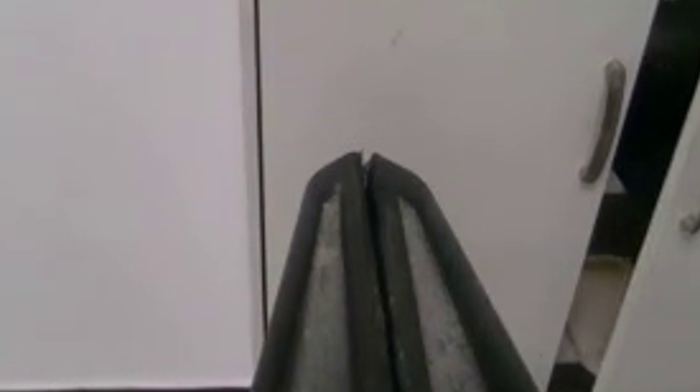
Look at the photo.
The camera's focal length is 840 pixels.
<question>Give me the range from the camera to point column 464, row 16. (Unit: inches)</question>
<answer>19.3 inches</answer>
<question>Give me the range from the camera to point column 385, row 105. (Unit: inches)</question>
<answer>20.4 inches</answer>
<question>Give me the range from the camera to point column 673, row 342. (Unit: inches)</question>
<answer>25.3 inches</answer>
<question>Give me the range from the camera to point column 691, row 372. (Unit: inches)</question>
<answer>26.7 inches</answer>
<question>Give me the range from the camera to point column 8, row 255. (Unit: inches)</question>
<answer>36.2 inches</answer>
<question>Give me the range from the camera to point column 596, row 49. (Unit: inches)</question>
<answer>20.3 inches</answer>
